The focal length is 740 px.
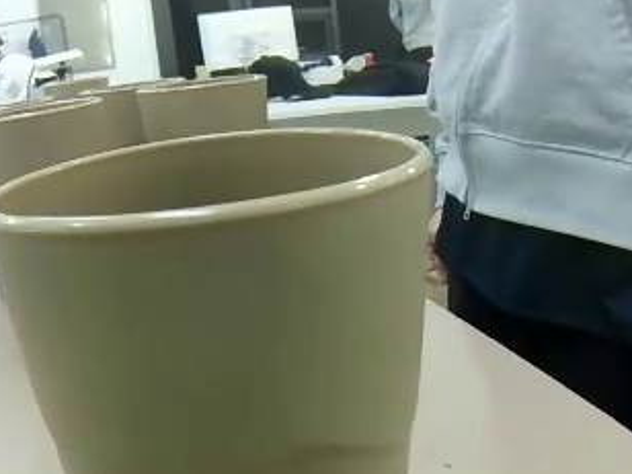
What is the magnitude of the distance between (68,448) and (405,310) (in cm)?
6.8

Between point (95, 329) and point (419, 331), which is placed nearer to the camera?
point (95, 329)

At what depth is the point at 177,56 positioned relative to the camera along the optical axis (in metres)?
5.78

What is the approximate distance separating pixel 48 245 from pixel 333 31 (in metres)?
6.25

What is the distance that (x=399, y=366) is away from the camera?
0.445 feet

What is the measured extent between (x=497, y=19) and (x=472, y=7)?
0.102 feet

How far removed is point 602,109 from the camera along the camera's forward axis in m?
0.59

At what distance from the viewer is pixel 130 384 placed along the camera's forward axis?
4.51 inches

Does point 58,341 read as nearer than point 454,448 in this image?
Yes

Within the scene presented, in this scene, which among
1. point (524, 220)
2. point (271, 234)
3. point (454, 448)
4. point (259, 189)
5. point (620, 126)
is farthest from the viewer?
point (524, 220)

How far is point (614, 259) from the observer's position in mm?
619

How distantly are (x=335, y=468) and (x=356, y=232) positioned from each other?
0.144 ft

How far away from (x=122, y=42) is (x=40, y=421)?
563.0 cm

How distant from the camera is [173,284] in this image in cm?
10.8

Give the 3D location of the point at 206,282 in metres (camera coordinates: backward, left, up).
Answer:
(-0.109, 0.016, -0.007)

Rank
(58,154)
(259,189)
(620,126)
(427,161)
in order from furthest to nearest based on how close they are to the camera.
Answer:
(620,126)
(58,154)
(259,189)
(427,161)

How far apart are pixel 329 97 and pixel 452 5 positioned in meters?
1.55

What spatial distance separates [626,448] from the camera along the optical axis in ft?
1.06

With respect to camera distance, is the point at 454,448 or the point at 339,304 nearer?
the point at 339,304

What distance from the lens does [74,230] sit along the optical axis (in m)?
0.11

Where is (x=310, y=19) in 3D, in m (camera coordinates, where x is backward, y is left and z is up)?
(-6.021, 0.000, 1.819)

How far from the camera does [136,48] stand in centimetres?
564.2

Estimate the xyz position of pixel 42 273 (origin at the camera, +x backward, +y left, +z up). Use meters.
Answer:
(-0.112, 0.043, -0.005)
